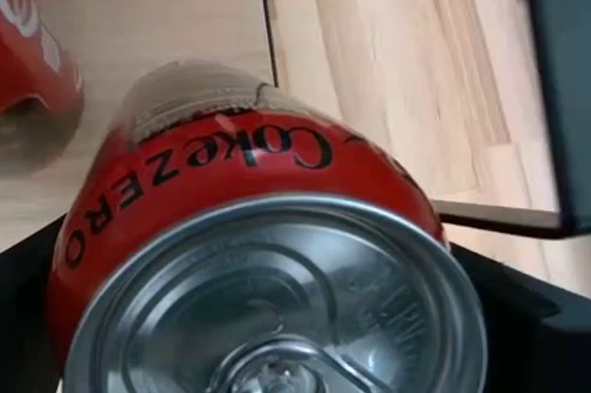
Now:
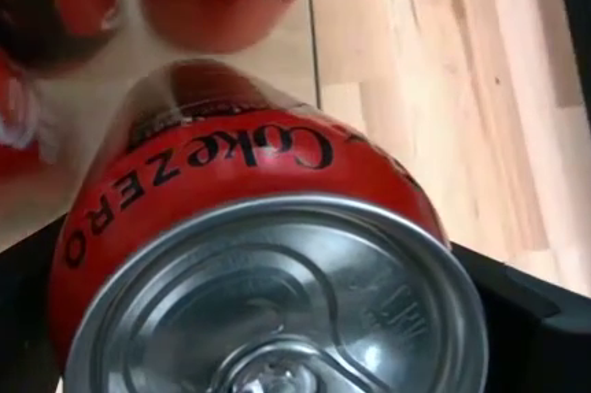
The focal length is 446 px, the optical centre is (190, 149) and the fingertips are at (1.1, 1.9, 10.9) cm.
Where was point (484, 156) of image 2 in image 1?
[444, 57]
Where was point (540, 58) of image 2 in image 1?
out of view
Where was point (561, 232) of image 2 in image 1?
[522, 123]
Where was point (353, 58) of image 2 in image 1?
out of view
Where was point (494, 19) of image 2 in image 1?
out of view
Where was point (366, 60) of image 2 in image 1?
out of view
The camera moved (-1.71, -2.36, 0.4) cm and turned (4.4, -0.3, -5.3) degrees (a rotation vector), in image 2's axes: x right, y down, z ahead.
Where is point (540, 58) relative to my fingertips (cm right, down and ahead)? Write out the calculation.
Same point in image 1: out of view, so can't triangulate
Depth by eye ~ 25.9 cm
Right of the camera ~ 20.7 cm
Down from the camera ~ -5.4 cm
Offset = (right, down, depth) - fingertips = (20.7, -5.4, 25.9) - (1.1, 1.9, 10.9) = (19.6, -7.3, 15.0) cm
Between the fingers? no
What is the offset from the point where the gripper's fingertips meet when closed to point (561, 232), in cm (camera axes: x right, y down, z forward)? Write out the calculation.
Same point in image 1: (522, 123)
Lens distortion: small
Corrected for the turn = (522, 123) rotated by (-4.4, 0.3, 5.3) degrees = (525, 188)
Parallax in y = 188 - 232 = -44 px
Pixels from centre = 188 - 149 = 39 px
Depth = (focal length * move down - pixels from centre * move ahead) / parallax = (446 * (-2.36) - 39 * 0.4) / (-44) = (-1052.56 - 15.6) / (-44) = -1068.16 / (-44) = 24.3 cm
Right of the camera ~ 20.5 cm
Down from the camera ~ 4.5 cm
Offset = (right, down, depth) - fingertips = (20.5, 4.5, 24.3) - (1.1, 1.9, 10.9) = (19.4, 2.6, 13.4) cm
Between the fingers? no
